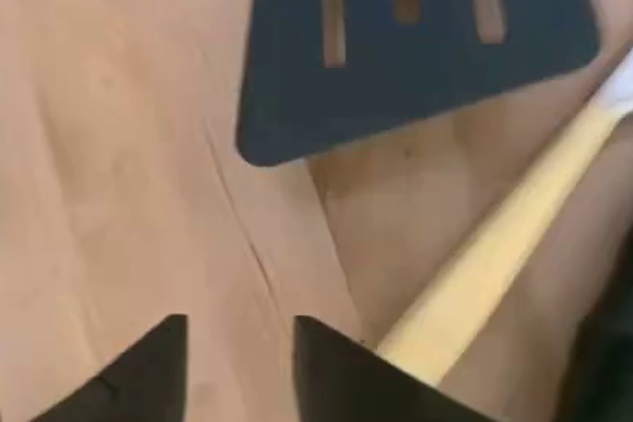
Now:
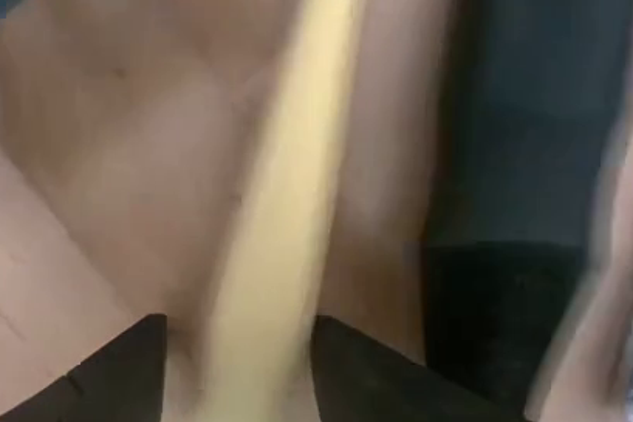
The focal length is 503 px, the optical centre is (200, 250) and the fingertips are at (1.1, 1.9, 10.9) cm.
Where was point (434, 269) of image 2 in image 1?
[592, 340]
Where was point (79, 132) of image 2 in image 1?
[366, 178]
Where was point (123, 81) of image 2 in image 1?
[407, 157]
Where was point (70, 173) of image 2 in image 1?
[349, 200]
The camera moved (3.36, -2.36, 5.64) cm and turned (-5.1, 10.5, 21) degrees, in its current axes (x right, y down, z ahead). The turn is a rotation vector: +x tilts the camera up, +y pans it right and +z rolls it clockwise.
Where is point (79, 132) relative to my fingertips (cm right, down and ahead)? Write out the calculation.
Same point in image 1: (366, 178)
Lens distortion: small
Without the rotation = (366, 178) rotated by (5.1, -10.5, -21) degrees = (229, 98)
Shift in x = 229 - 79 = 150 px
Pixels from centre = 229 - 200 = 29 px
Depth = (focal length · move right - pixels from centre · move ahead) / shift = (503 · 3.36 - 29 · 5.64) / 150 = (1690.08 - 163.56) / 150 = 1526.52 / 150 = 10.2 cm
Right of the camera = (x - centre x) · depth / focal length = (79 - 200) · 10.2 / 503 = -2.5 cm
Down from the camera = (y - centre y) · depth / focal length = (132 - 250) · 10.2 / 503 = -2.4 cm
From the fingertips = (right, down, depth) - fingertips = (-2.5, -2.4, 10.2) - (1.1, 1.9, 10.9) = (-3.6, -4.3, -0.7) cm
Between the fingers? no
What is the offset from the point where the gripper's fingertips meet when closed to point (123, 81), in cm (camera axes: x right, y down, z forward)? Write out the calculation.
Same point in image 1: (407, 157)
Lens distortion: small
Without the rotation = (407, 157) rotated by (5.1, -10.5, -21) degrees = (259, 66)
Shift in x = 259 - 123 = 136 px
Pixels from centre = 259 - 200 = 59 px
Depth = (focal length · move right - pixels from centre · move ahead) / shift = (503 · 3.36 - 59 · 5.64) / 136 = (1690.08 - 332.76) / 136 = 1357.32 / 136 = 10.0 cm
Right of the camera = (x - centre x) · depth / focal length = (123 - 200) · 10.0 / 503 = -1.5 cm
Down from the camera = (y - centre y) · depth / focal length = (81 - 250) · 10.0 / 503 = -3.4 cm
From the fingertips = (right, down, depth) - fingertips = (-1.5, -3.4, 10.0) - (1.1, 1.9, 10.9) = (-2.6, -5.3, -0.9) cm
Between the fingers? no
